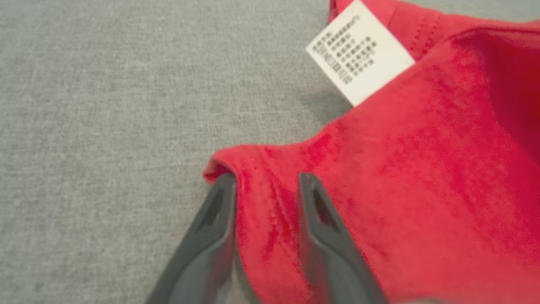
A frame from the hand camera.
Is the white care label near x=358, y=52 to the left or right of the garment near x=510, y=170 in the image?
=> left
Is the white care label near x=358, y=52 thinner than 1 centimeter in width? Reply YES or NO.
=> NO
